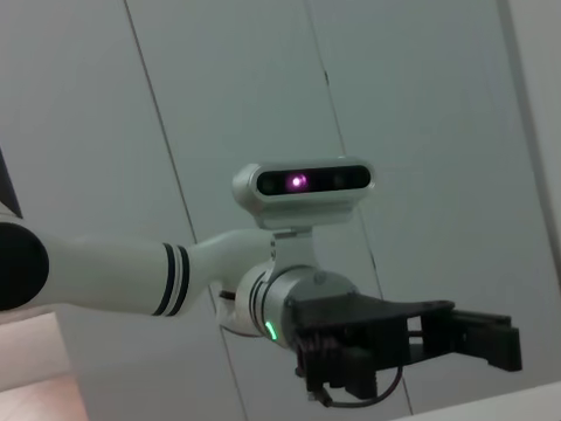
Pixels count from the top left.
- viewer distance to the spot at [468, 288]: 1.4 meters
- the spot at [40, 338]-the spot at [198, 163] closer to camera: the spot at [198, 163]
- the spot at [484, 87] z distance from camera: 1.3 meters
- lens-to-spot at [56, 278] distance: 0.6 meters
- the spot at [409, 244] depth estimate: 1.3 meters
